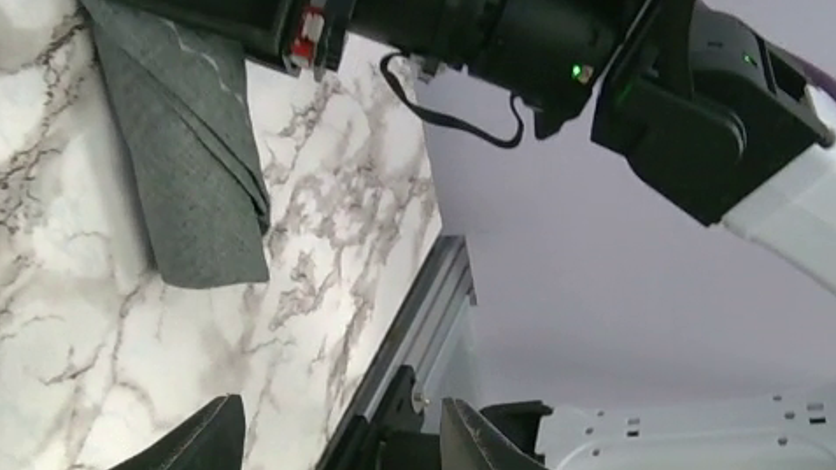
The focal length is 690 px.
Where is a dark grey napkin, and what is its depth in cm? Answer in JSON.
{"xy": [176, 79], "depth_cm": 27.6}
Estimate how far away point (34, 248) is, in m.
0.268
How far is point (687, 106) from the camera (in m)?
0.258
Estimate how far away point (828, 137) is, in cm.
27.1
